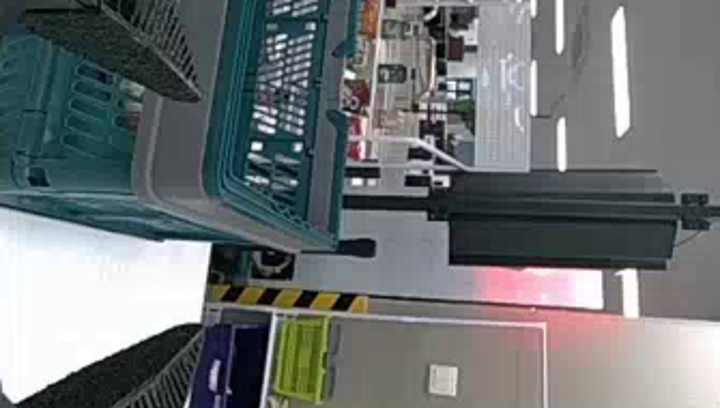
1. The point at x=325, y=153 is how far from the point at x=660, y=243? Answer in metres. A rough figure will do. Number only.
1.3
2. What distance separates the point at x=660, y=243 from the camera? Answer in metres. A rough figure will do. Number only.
1.4
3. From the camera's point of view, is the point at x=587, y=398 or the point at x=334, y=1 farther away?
point at x=587, y=398
